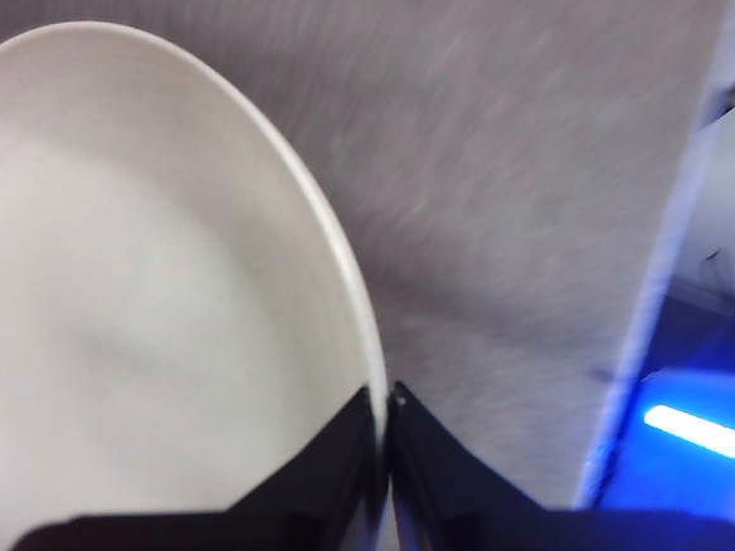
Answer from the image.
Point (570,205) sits 8 inches from the camera.
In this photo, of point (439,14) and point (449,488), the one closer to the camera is point (449,488).
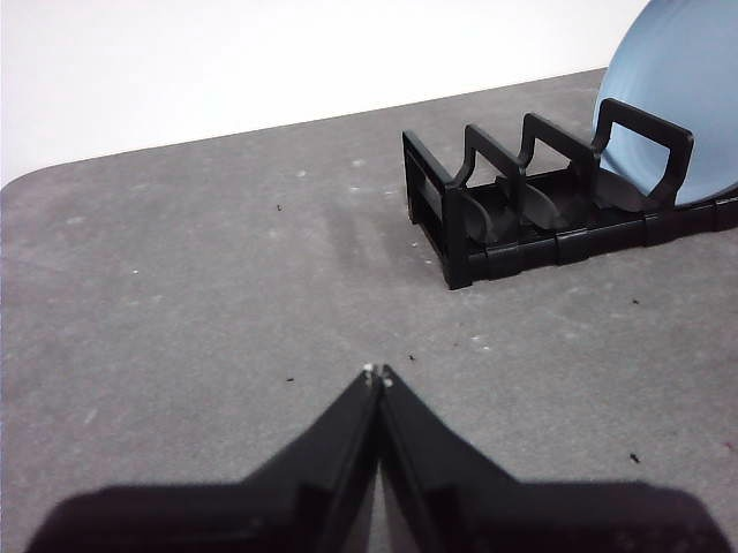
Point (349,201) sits 20 inches from the camera.
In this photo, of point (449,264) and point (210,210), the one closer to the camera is point (449,264).
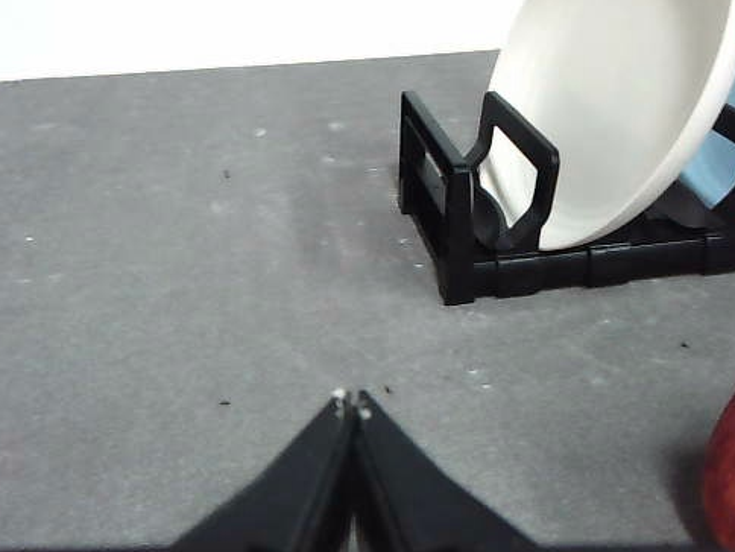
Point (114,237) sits 17 inches from the camera.
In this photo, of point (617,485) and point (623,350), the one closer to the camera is point (617,485).
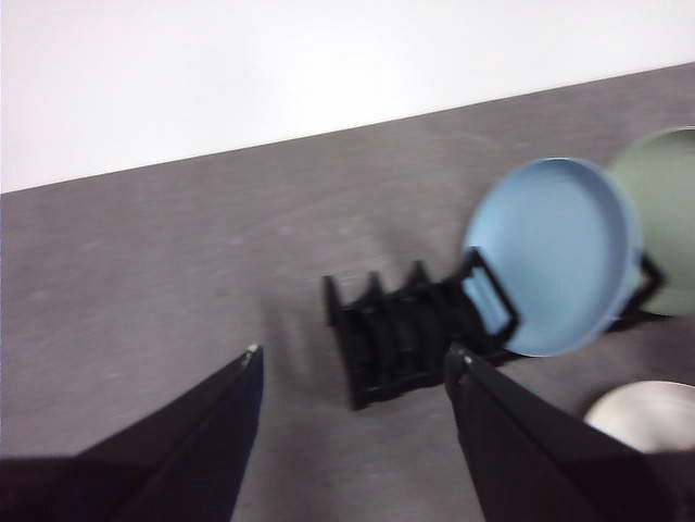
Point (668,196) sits 22 inches from the camera.
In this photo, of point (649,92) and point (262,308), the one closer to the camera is point (262,308).
